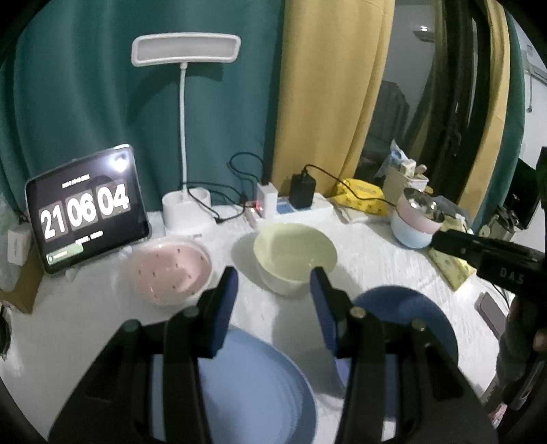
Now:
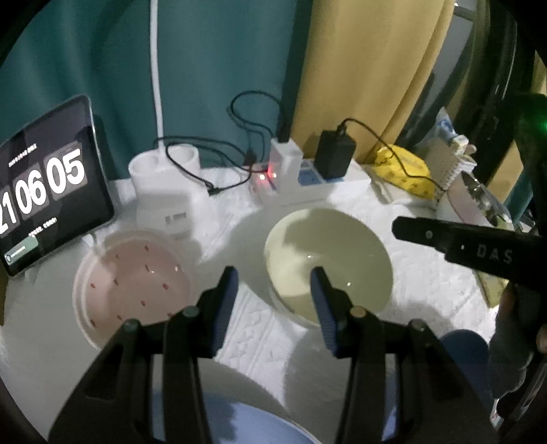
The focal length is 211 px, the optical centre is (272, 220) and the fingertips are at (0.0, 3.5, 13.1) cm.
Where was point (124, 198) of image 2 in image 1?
[153, 224]
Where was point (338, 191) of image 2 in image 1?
[308, 217]
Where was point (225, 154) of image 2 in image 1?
[227, 196]
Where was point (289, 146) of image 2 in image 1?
[269, 187]
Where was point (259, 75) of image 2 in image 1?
[248, 141]
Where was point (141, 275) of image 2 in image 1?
[172, 269]
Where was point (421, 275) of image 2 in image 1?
[377, 268]
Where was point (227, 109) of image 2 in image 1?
[227, 164]
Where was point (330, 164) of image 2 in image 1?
[298, 197]
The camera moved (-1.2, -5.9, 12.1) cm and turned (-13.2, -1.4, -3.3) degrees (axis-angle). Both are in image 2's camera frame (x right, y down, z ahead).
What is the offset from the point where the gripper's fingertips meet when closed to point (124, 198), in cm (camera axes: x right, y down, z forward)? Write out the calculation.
Match in image 1: (153, 224)
Lens distortion: too large to triangulate
Depth ~ 25.6 cm
Right of the camera ~ -22.1 cm
Down from the camera ~ -3.4 cm
From the fingertips = (right, down, depth) - fingertips = (-22.1, -3.4, 25.6) - (0.0, 3.5, 13.1) = (-22.1, -6.9, 12.5) cm
Is that point where the fingertips would close? no
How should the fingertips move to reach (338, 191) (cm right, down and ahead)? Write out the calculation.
Match in image 1: (308, 217)
Lens distortion: too large to triangulate
Depth ~ 30.9 cm
Right of the camera ~ 10.2 cm
Down from the camera ~ -4.6 cm
From the fingertips = (right, down, depth) - fingertips = (10.2, -4.6, 30.9) - (0.0, 3.5, 13.1) = (10.2, -8.1, 17.8) cm
Is that point where the fingertips would close? no
